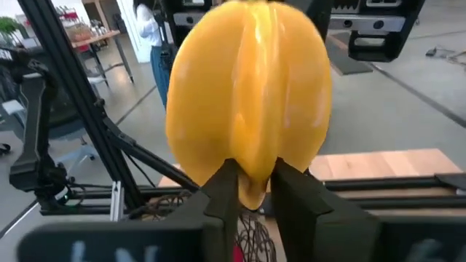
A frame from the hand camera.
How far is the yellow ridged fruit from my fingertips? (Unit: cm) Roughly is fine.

3 centimeters

